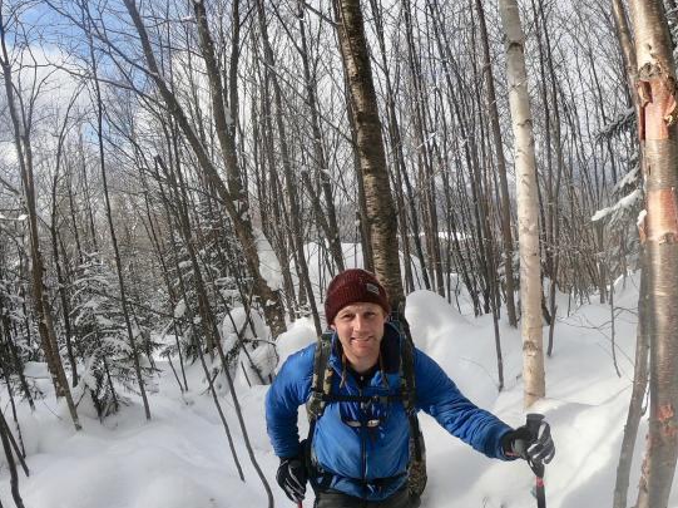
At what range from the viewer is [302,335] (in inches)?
366

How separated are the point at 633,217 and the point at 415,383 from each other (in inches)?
142

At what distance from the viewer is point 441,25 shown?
1255 cm

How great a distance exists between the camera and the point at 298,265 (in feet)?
31.5

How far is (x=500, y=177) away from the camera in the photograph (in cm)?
838

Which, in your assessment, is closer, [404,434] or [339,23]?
[404,434]

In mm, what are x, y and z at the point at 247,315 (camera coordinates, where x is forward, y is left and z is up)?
(10881, 1631, -1115)

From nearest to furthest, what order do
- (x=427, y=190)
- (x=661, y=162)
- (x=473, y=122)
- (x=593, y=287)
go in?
(x=661, y=162), (x=473, y=122), (x=427, y=190), (x=593, y=287)

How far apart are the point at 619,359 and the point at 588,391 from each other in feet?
5.10

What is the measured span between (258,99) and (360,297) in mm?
11077

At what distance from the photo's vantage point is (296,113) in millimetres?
11522

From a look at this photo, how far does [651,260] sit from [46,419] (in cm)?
1094

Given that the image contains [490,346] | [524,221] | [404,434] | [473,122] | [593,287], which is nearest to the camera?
[404,434]

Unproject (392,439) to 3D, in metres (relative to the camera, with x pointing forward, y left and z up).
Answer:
(3.22, -0.29, -1.00)

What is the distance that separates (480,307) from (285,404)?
11750 millimetres

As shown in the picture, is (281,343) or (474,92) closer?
(281,343)

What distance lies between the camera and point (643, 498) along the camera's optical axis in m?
2.81

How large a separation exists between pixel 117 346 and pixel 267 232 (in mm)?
6002

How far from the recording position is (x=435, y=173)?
12.8 m

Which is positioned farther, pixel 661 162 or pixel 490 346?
pixel 490 346

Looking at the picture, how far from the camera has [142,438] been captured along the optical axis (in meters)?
9.65

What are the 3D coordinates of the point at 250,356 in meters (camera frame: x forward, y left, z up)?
(11.33, 1.66, -1.94)

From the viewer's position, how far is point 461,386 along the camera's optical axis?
7.89 metres
